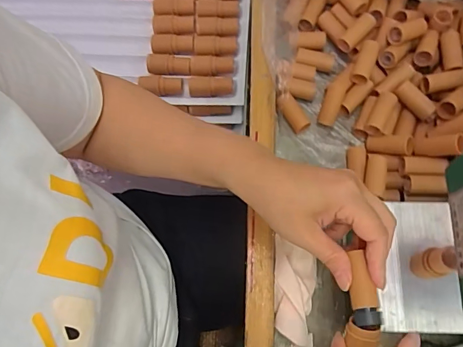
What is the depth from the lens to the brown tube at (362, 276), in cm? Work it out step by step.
Edges: (357, 249), (365, 308)
Actual size parallel to the image plane ≈ 4.7 cm
Apparent size = √((365 − 357)² + (308 − 249)²) = 60 px
Focal length ≈ 410 px
Depth = focal length × actual size / apparent size = 410 × 4.7 / 60 = 32.1 cm
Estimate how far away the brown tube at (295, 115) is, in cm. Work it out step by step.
Edges: (278, 93), (305, 130)
Actual size parallel to the image plane ≈ 5.2 cm
Apparent size = √((305 − 278)² + (130 − 93)²) = 46 px
Depth = focal length × actual size / apparent size = 410 × 5.2 / 46 = 46.3 cm
